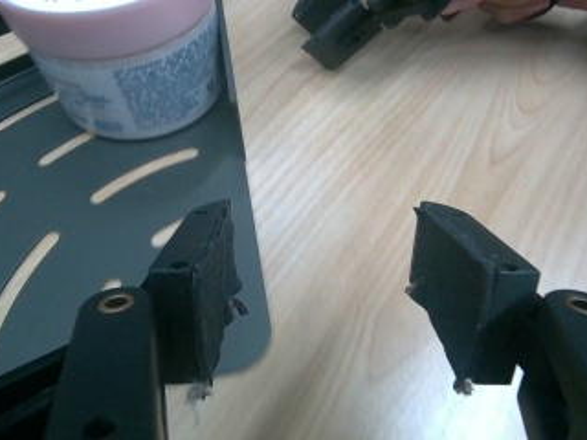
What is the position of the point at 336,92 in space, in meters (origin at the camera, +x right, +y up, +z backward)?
(0.025, 0.074, -0.231)

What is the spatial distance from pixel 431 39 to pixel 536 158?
4.17 inches

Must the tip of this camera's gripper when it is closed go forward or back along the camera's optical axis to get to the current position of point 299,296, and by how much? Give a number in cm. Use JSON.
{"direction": "forward", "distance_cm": 5.2}

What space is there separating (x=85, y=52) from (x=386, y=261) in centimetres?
15.2

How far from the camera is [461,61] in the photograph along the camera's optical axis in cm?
24.6

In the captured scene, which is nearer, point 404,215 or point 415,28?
point 404,215

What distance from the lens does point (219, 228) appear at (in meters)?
0.087

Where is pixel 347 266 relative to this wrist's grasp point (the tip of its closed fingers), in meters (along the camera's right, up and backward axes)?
(0.015, -0.013, -0.059)

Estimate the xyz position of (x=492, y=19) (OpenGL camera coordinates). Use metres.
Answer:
(0.135, 0.136, -0.270)

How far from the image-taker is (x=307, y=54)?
0.249m

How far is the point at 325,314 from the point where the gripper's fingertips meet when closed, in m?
0.058

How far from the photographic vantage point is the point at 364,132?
0.214 meters

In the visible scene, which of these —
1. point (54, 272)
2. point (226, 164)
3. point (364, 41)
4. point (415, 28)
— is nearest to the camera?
point (54, 272)

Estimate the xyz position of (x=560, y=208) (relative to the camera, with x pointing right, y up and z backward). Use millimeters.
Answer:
(127, 6, -190)

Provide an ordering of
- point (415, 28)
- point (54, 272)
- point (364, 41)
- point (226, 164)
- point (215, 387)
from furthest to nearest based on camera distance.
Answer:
point (415, 28) → point (364, 41) → point (226, 164) → point (54, 272) → point (215, 387)

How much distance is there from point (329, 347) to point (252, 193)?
81 mm

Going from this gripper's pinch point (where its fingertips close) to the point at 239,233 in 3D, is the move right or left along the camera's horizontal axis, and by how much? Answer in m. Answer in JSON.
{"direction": "left", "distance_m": 0.032}

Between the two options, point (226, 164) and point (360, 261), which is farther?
point (226, 164)

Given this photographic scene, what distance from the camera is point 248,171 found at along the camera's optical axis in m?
0.200

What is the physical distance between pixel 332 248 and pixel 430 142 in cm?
8.4

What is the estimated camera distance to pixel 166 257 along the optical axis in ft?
0.244

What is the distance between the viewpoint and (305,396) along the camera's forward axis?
0.146 metres

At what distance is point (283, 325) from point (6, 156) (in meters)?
0.167

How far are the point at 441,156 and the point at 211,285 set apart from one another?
0.538 ft

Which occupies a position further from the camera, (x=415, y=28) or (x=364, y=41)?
(x=415, y=28)

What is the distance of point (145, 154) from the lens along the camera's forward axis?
0.202 m

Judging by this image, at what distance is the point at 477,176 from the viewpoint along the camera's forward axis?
200 millimetres
